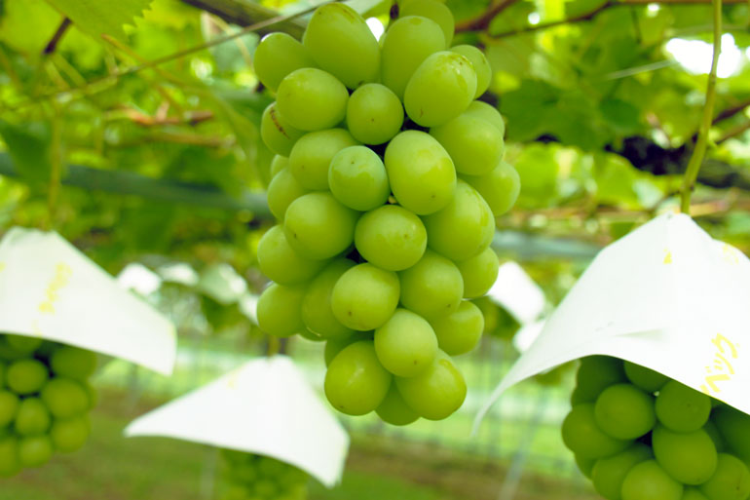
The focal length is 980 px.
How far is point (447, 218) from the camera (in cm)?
34.1
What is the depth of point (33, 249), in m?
0.497
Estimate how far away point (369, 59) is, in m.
0.352
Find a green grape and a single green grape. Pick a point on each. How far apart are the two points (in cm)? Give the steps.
Green grape: pixel (408, 50), depth ≈ 34.7 cm
Single green grape: pixel (420, 172), depth ≈ 32.3 cm
Difference in the image plane ≈ 4.5 cm
Depth difference = 34.7 - 32.3 = 2.4 cm
Distance = √(difference in the image plane² + depth difference²) = √(4.5² + 2.4²) = 5.1 cm
